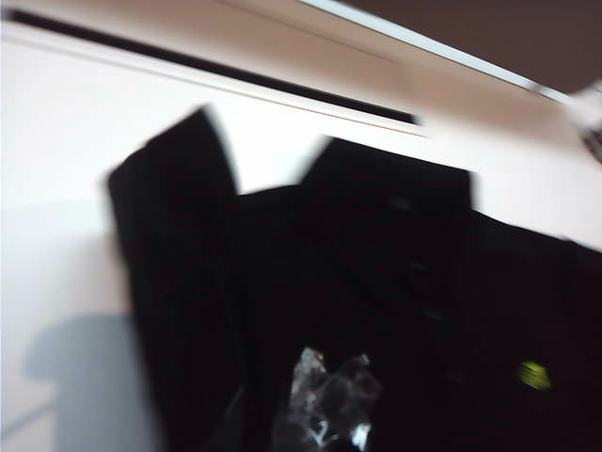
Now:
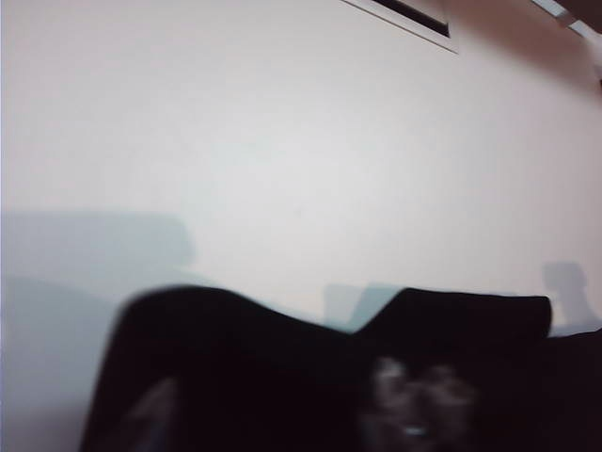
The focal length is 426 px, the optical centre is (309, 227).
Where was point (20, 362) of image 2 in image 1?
out of view
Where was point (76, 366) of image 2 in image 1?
out of view
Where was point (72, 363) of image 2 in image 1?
out of view
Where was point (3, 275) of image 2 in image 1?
out of view
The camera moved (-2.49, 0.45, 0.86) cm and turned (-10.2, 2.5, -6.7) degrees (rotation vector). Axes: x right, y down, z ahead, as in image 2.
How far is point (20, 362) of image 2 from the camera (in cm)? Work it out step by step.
Match in image 1: out of view, so can't triangulate
Depth ≈ 16.5 cm
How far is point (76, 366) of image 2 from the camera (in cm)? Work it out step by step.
Match in image 1: out of view, so can't triangulate
Depth ≈ 17.5 cm
